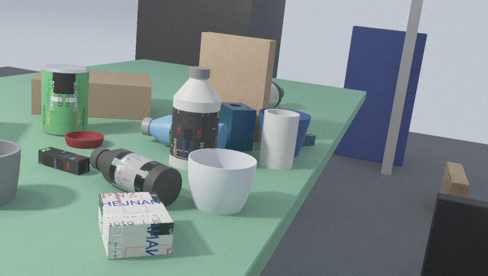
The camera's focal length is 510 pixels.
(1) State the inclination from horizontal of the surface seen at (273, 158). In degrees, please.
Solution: around 88 degrees
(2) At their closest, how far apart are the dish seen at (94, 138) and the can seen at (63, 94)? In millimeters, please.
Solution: around 15 mm
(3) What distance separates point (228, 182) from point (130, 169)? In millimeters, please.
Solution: around 120 mm
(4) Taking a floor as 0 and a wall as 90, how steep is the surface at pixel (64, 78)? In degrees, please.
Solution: around 90 degrees
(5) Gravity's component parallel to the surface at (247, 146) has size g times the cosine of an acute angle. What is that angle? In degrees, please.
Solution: around 0 degrees
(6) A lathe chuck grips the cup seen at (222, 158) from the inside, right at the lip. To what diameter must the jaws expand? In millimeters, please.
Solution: around 79 mm
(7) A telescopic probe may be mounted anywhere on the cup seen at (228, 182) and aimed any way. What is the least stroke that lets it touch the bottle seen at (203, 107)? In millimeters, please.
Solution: around 87 mm
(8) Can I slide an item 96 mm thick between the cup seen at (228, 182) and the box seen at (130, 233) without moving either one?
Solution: no
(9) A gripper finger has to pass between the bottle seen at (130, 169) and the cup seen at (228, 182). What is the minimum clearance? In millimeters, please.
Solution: around 8 mm
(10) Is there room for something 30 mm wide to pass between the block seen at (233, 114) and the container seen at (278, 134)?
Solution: yes
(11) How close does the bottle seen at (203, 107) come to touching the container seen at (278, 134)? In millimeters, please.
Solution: around 73 mm
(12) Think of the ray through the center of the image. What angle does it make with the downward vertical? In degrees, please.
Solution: around 76 degrees
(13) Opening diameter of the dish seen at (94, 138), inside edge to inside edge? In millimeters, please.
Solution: around 54 mm
